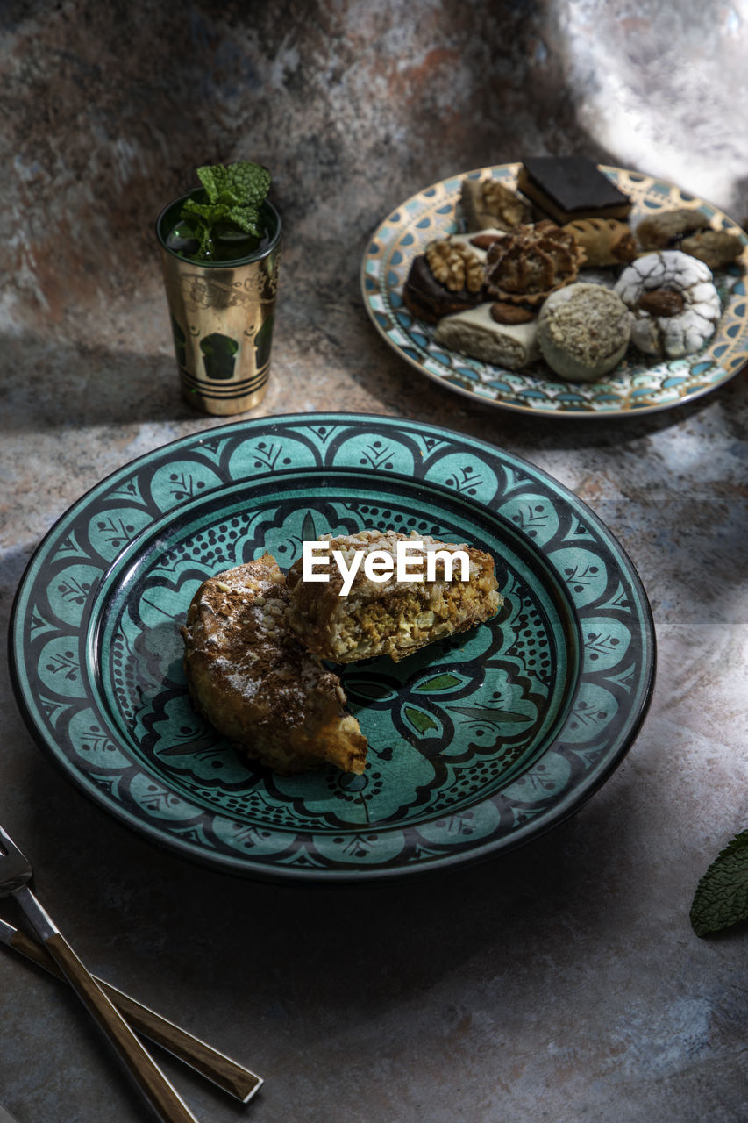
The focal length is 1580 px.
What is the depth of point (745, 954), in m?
0.582
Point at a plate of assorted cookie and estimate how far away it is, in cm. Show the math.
Location: (563, 288)
Opposite edges: (364, 271), (744, 304)
Apparent span = √((744 - 364)² + (304 - 271)²) = 381 px
True span ≈ 19.4 cm
Distance = focal length × true span / apparent span = 1580 × 19.4 / 381 = 80.5 cm
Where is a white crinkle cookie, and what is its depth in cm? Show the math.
Location: (669, 303)
Opposite edges: (652, 253), (687, 354)
Apparent span = √((687 - 652)² + (354 - 253)²) = 107 px
True span ≈ 5.4 cm
Distance = focal length × true span / apparent span = 1580 × 5.4 / 107 = 79.7 cm
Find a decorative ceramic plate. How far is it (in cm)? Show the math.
Location: (416, 714)
Opposite edges: (11, 629), (649, 669)
Apparent span = √((649 - 11)² + (669 - 629)²) = 639 px
True span ≈ 24.8 cm
Distance = focal length × true span / apparent span = 1580 × 24.8 / 639 = 61.3 cm
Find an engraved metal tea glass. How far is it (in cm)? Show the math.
Location: (221, 316)
Opposite edges: (201, 188), (228, 412)
Apparent span = √((228 - 201)² + (412 - 188)²) = 226 px
True span ≈ 10.5 cm
Distance = focal length × true span / apparent span = 1580 × 10.5 / 226 = 73.4 cm
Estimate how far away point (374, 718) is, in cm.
61.5
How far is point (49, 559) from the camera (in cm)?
61.6
